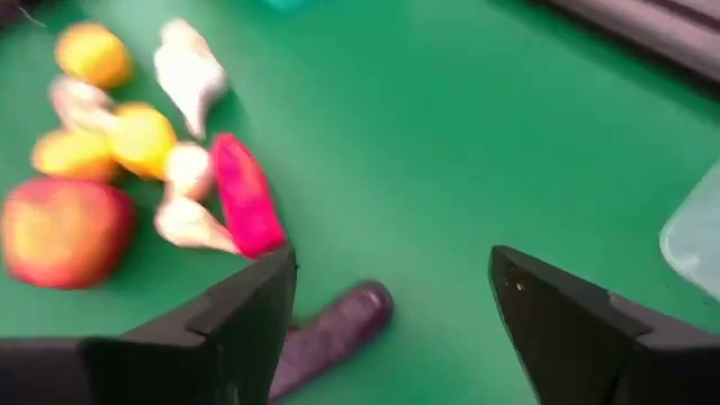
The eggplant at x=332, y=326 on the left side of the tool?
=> Yes.
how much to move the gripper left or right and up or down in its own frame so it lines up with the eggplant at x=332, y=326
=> Left 2.6 centimeters, down 10.2 centimeters.
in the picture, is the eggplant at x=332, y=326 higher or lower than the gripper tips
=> Lower.
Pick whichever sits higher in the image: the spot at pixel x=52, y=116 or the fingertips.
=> The spot at pixel x=52, y=116.
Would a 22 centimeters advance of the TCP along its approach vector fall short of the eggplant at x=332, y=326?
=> No.
